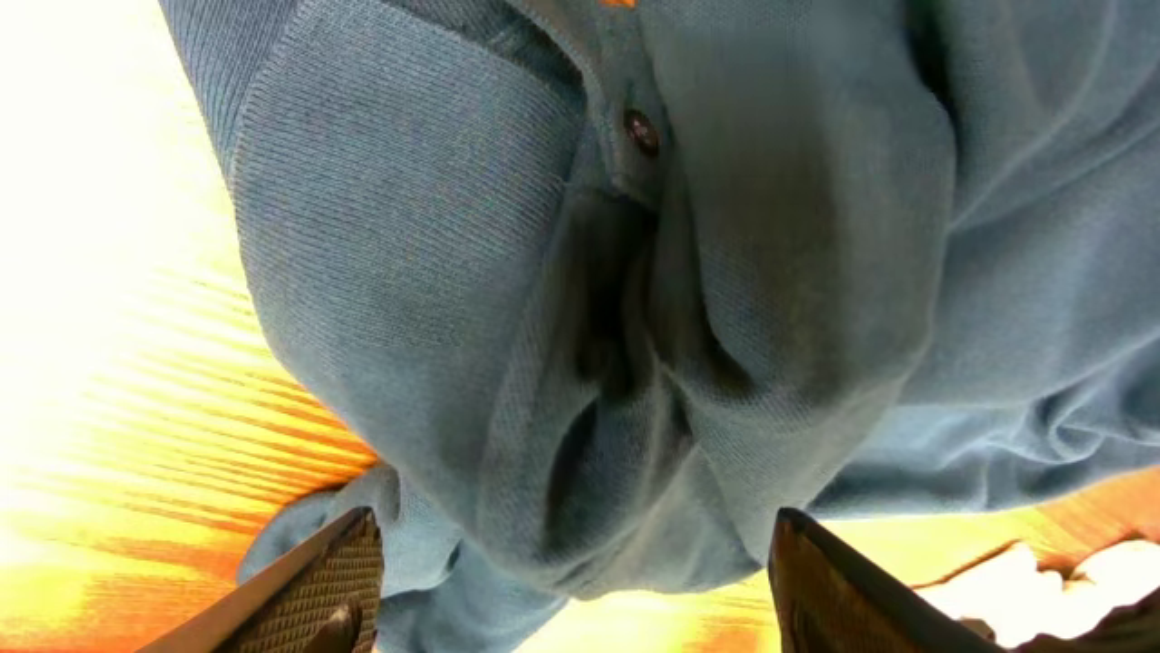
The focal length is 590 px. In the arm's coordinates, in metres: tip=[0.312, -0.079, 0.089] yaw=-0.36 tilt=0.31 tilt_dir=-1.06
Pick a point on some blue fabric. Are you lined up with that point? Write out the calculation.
Blue fabric: at (816, 314)
Where the gripper would land: (546, 423)
Gap right in the image ≈ 0.056 m
Gap up in the image ≈ 0.016 m
Image right, in the arm's axes = (cos(yaw), sin(yaw)) = (cos(-0.36), sin(-0.36)) = (0.936, -0.352)
Image up, in the arm's axes = (-sin(yaw), cos(yaw)) = (0.352, 0.936)
Move = gap right × image right + gap up × image up = 0.056 × (0.936, -0.352) + 0.016 × (0.352, 0.936) = (0.058, -0.005) m
New position = tip + move = (0.312, -0.079) + (0.058, -0.005) = (0.370, -0.084) m
Length of the move = √(0.058² + (-0.005)²) = 0.058 m
Lined up (within 0.02 m)? 0.058 ≥ 0.02, so no
